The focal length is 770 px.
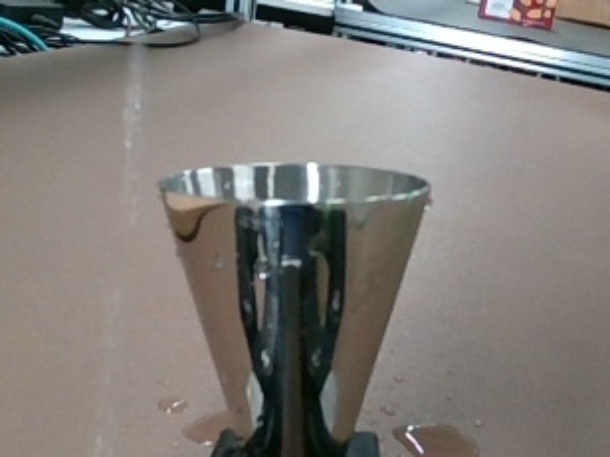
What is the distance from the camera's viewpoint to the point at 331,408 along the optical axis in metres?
0.125

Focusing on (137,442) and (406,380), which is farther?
(406,380)

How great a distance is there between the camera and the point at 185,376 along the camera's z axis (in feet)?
0.954

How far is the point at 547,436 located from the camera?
284 mm

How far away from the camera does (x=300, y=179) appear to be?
0.490ft

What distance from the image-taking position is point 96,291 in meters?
0.344

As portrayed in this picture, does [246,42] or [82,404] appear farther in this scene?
[246,42]

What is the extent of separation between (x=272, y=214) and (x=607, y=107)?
1011mm

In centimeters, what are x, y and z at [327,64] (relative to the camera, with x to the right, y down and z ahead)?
(3.1, -21.7, 99.9)

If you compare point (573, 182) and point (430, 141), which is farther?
point (430, 141)

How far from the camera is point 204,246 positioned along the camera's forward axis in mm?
115

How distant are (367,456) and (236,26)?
1138 millimetres

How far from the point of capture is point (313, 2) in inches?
72.68

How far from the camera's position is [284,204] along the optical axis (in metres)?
0.110

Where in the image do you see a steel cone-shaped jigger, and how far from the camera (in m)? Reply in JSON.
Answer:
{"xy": [294, 277], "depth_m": 0.112}

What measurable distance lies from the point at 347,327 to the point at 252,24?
1.213 metres

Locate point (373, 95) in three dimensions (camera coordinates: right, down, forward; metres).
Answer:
(0.077, -0.150, 0.854)

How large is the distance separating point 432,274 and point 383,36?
4.845ft
